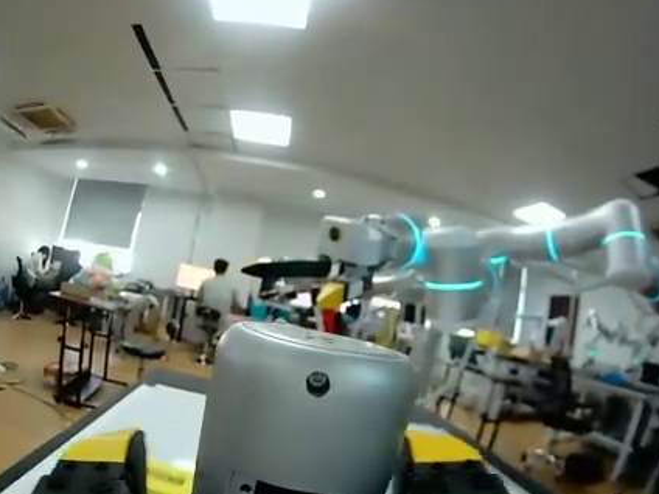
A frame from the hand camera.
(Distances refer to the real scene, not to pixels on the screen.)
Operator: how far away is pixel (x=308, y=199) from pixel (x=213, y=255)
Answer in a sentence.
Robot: From pixel (x=213, y=255) to pixel (x=308, y=199) it is 1.67 meters.
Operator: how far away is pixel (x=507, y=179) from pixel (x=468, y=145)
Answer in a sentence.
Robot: From pixel (x=468, y=145) to pixel (x=507, y=179) it is 0.81 meters.
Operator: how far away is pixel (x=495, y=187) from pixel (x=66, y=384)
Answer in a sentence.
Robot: From pixel (x=66, y=384) to pixel (x=495, y=187) it is 4.57 meters.
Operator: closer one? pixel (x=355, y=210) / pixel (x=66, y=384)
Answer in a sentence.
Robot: Checking pixel (x=355, y=210) against pixel (x=66, y=384), the one with less depth is pixel (x=66, y=384).
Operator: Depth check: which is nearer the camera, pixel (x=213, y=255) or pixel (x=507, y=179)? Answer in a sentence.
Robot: Comparing pixel (x=213, y=255) and pixel (x=507, y=179), the smaller distance from the camera belongs to pixel (x=507, y=179).
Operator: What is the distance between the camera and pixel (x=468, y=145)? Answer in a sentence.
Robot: The estimated depth of pixel (x=468, y=145) from the camera is 2.87 meters.
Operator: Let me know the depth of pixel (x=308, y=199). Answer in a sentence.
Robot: From where the picture was taken, pixel (x=308, y=199) is about 4.94 meters away.
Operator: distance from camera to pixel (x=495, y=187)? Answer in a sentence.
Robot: Seen from the camera, pixel (x=495, y=187) lies at a depth of 3.55 meters.
